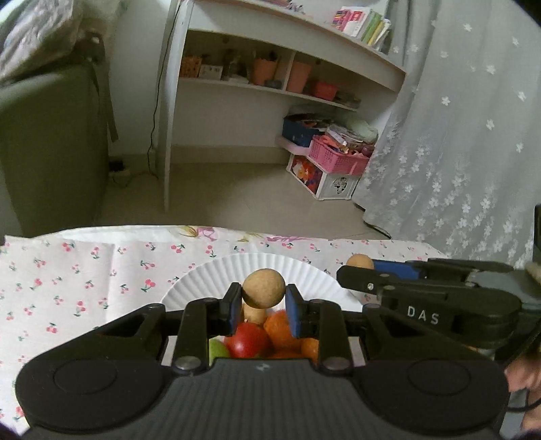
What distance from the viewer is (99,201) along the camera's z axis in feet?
2.468

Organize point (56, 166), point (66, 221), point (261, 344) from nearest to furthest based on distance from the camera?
point (261, 344) < point (56, 166) < point (66, 221)

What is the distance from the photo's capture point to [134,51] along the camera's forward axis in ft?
2.309

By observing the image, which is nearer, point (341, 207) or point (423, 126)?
point (423, 126)

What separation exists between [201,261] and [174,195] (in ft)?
2.435

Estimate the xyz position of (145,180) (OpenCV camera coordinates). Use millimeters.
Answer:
(-503, -216, 985)

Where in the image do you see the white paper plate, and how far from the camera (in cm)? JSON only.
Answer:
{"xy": [203, 278], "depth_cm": 23.4}

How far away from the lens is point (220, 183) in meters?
1.107

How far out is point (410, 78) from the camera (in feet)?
2.440

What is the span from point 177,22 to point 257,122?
2.298ft

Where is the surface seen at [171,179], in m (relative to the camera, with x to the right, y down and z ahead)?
(-0.397, -0.224, 1.033)

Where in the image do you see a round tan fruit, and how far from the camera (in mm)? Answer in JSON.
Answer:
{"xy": [264, 288], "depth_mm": 144}

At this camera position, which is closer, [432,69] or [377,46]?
[432,69]

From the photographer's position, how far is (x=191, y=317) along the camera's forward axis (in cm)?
8.8

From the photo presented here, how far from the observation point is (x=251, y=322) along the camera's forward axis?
216mm

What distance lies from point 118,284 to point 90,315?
0.049 m

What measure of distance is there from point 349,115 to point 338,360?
1.370 m

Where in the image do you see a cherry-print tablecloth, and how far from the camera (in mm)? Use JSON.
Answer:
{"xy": [85, 271], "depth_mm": 237}

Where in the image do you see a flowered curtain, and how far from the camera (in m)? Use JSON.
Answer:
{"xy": [456, 135], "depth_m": 0.642}

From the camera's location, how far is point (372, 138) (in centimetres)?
106.2

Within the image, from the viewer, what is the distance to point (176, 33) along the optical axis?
55.6 cm
